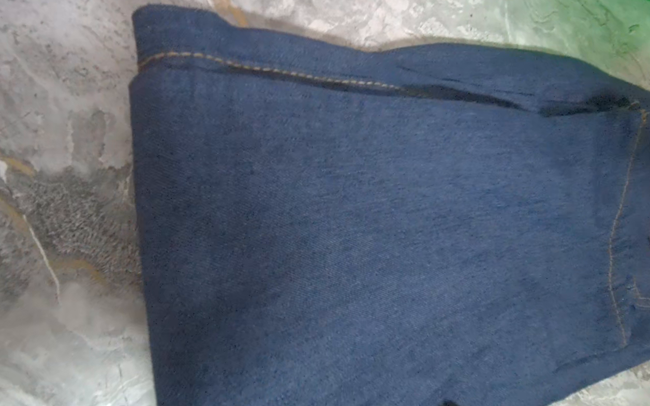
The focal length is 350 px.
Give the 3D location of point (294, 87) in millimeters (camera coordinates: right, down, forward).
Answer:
(-15, -47, 155)

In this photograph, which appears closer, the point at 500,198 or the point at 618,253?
the point at 500,198

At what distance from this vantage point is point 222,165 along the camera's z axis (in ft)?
0.454

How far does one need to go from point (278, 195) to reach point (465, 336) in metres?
0.136

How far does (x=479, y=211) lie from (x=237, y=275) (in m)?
0.142

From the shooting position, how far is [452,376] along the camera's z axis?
0.198 meters

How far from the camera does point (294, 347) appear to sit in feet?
0.478

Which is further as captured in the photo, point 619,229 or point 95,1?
point 619,229

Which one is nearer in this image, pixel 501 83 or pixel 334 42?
pixel 334 42

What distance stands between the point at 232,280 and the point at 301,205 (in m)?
0.042

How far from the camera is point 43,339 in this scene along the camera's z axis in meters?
0.116

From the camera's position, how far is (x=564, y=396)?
27.8 centimetres

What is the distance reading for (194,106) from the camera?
13.2 cm

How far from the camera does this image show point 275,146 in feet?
0.488

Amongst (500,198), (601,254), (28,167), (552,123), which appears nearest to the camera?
(28,167)

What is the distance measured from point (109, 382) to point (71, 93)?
0.354ft

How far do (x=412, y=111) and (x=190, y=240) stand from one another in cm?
12.5

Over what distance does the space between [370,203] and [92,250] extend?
0.121m

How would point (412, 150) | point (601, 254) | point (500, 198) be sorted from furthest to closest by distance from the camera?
1. point (601, 254)
2. point (500, 198)
3. point (412, 150)

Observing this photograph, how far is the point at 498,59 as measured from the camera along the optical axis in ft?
0.784

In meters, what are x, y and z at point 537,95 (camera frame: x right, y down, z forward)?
(0.136, -0.064, 0.249)

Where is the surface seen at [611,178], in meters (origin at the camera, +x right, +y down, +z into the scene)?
(0.207, -0.016, 0.284)

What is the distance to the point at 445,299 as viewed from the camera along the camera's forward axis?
0.194 meters
